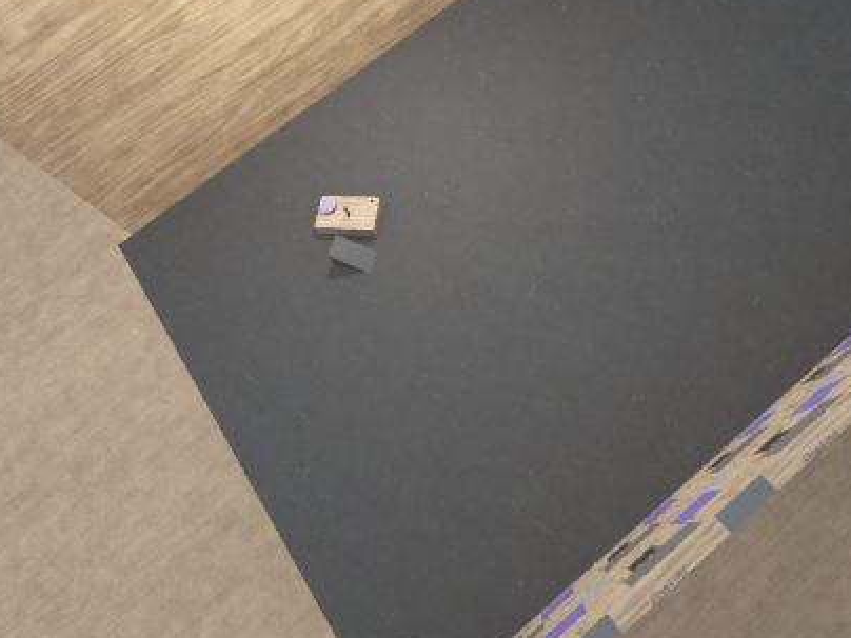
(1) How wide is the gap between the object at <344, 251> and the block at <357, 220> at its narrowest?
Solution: about 0.026 m
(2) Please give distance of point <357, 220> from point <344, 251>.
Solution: about 0.079 m
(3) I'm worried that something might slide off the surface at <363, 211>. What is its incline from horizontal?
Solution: about 1°
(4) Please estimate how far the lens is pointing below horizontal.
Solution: about 68°
